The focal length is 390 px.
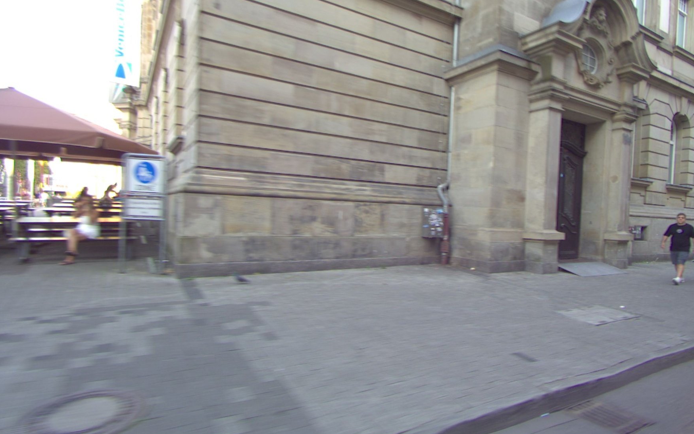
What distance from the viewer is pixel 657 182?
14828 millimetres

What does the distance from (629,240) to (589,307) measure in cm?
883

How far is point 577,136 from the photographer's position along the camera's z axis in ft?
38.3

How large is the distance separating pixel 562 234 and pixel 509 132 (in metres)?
3.93

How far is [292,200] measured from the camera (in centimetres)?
808

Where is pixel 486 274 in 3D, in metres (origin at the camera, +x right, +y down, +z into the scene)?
(3.16, 1.25, 8.80)

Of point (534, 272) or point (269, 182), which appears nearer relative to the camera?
point (269, 182)

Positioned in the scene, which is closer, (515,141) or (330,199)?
(330,199)

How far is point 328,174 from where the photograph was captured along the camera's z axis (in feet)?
28.7

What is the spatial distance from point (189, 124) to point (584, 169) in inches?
426

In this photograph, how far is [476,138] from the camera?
31.1ft

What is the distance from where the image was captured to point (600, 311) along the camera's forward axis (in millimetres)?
6326

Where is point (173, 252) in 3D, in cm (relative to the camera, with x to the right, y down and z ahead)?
(-322, 63, 726)

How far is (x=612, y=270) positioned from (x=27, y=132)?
44.1ft

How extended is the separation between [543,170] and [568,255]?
3.55 metres

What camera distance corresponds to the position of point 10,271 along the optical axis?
668 centimetres

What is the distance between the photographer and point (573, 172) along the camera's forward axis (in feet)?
38.0

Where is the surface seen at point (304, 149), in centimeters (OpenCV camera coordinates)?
(-93, -138, 841)

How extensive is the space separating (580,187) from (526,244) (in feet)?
11.6

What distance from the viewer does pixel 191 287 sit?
6.48 meters

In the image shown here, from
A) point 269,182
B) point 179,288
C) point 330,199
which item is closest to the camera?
point 179,288

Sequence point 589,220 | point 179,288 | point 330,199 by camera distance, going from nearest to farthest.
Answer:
1. point 179,288
2. point 330,199
3. point 589,220
